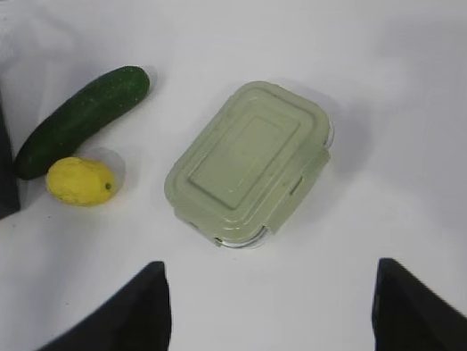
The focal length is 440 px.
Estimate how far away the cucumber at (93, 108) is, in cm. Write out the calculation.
True span ~ 16.5 cm
Opposite edges: (15, 168), (142, 71)
Span in the image = sqrt((142 - 15)**2 + (168 - 71)**2) = 160 px
Distance = focal length * true span / span in the image = 440 * 16.5 / 160 = 45.4 cm
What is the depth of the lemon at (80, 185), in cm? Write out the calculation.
True span ~ 4.4 cm
Opposite edges: (77, 205), (85, 159)
Span in the image = sqrt((85 - 77)**2 + (205 - 159)**2) = 47 px
Distance = focal length * true span / span in the image = 440 * 4.4 / 47 = 41.2 cm
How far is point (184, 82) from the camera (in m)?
0.49
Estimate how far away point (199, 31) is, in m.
0.51
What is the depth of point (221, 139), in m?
0.37
